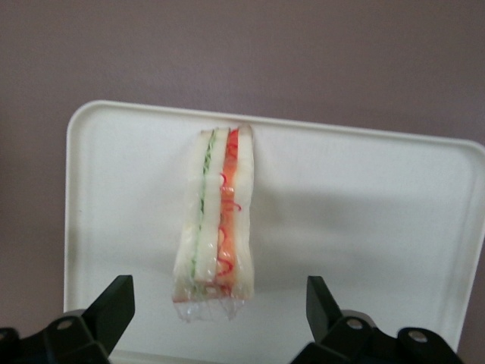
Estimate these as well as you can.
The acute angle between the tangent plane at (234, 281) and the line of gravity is 68°.
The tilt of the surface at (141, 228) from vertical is 90°.
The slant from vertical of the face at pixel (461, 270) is 90°.
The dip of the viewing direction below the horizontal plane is 82°.
